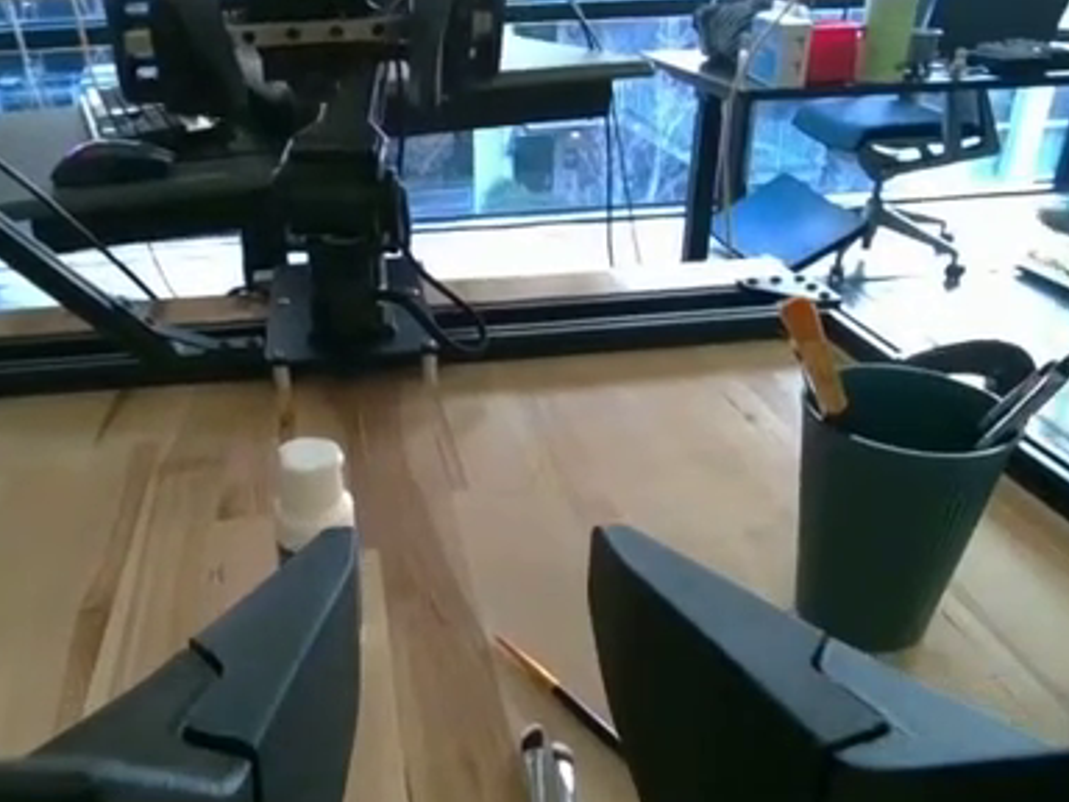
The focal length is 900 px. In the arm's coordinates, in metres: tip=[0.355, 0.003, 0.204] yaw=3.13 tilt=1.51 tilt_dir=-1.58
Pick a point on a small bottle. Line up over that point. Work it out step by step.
Small bottle: pixel (315, 505)
Where the gripper would land: below the image
Error right in the image ≈ -0.056 m
Error up in the image ≈ 0.222 m
Image right, in the arm's axes = (cos(yaw), sin(yaw)) = (cos(3.13), sin(3.13)) = (-1.000, 0.012)
Image up, in the arm's axes = (-sin(yaw), cos(yaw)) = (-0.012, -1.000)
Move = error right * image right + error up * image up = -0.056 * (-1.000, 0.012) + 0.222 * (-0.012, -1.000) = (0.053, -0.223) m
New position = tip + move = (0.355, 0.003) + (0.053, -0.223) = (0.408, -0.220) m
Distance to move = sqrt(0.053^2 + (-0.223)^2) = 0.229 m
Lined up to begin with (within 0.02 m)? 0.229 >= 0.02, so no
